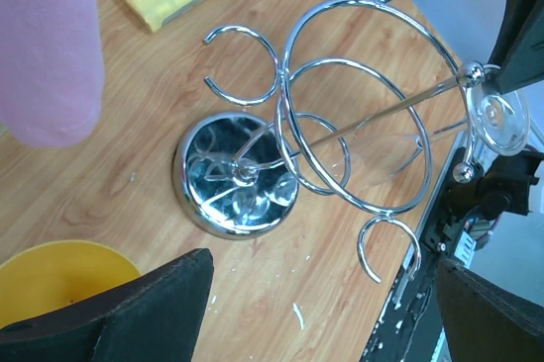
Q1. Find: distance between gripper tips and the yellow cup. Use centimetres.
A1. 20.1 cm in a straight line.

